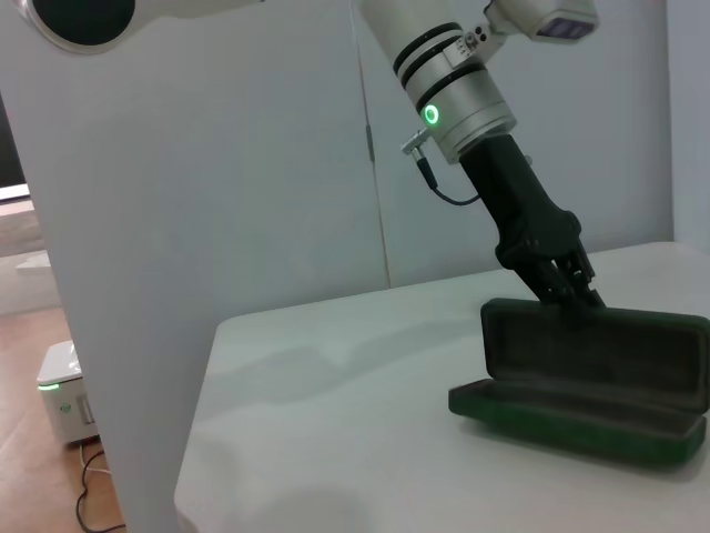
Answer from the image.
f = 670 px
[request] how far apart the surface at (223, 488) and the white panel @ (201, 222)
In millimetres, please. Format: JSON
[reply] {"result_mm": 369}
